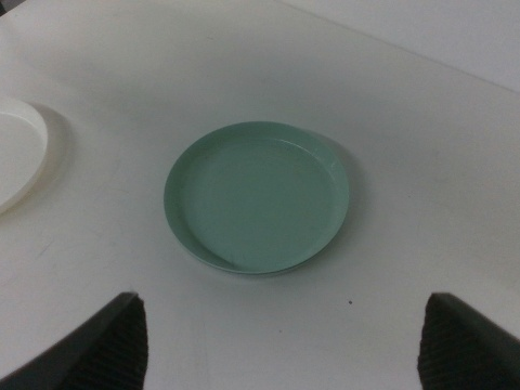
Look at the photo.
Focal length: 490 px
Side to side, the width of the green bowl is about one hundred eighty-five millimetres.
